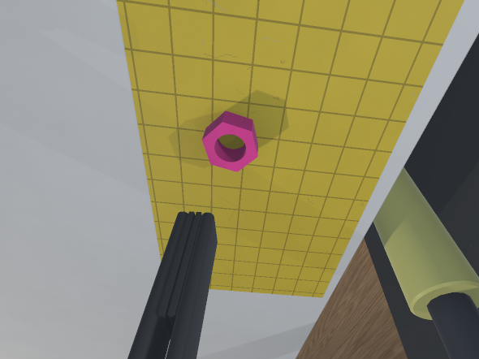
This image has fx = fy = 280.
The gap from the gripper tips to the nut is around 129 mm.
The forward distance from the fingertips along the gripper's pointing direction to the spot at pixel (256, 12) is 135 mm.
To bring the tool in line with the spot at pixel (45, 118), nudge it left.
